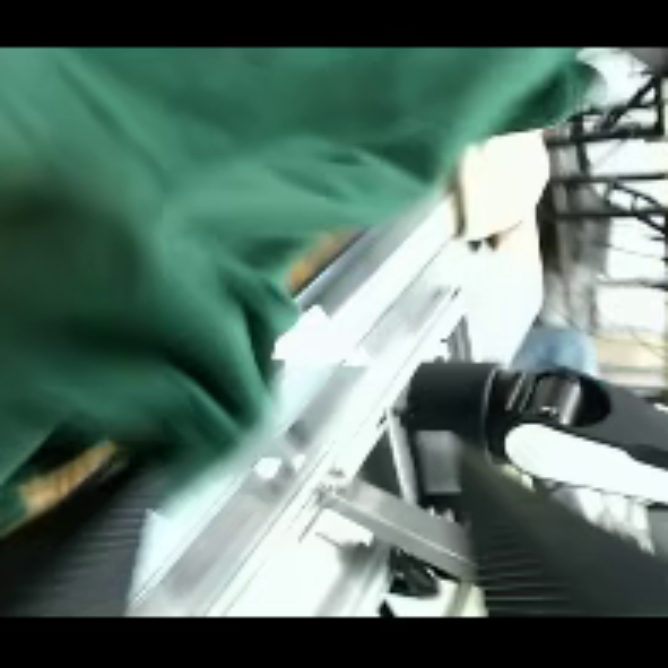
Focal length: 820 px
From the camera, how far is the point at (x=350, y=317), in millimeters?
666 mm
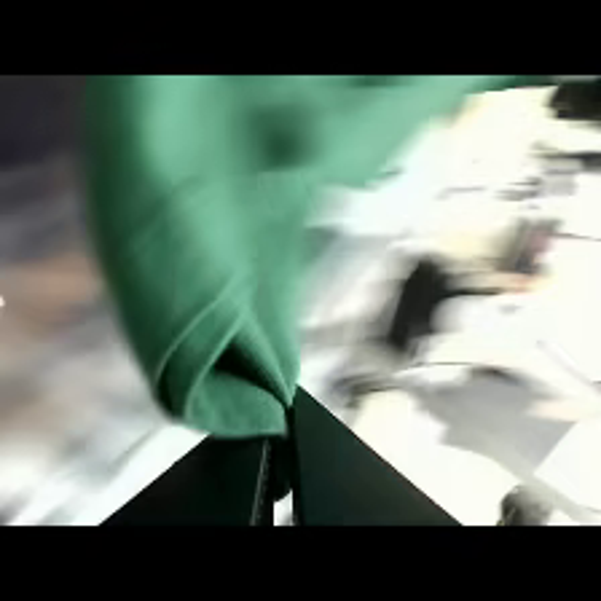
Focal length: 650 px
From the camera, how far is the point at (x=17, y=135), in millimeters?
240 mm
